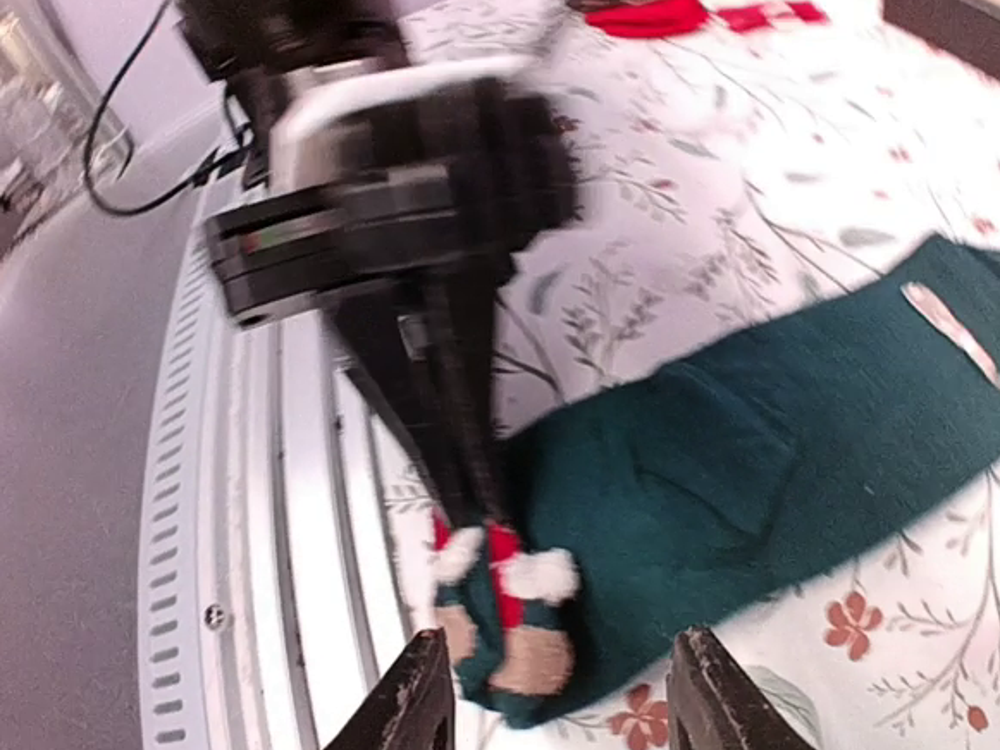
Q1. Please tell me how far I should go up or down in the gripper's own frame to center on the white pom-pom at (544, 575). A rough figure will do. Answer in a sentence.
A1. Move the gripper 3 cm down.

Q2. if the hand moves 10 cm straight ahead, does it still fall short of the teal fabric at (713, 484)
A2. No

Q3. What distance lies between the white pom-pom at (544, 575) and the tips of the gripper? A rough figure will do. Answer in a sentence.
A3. I estimate 5 cm.

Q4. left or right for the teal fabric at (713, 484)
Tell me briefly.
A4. Right, as far as I can tell.

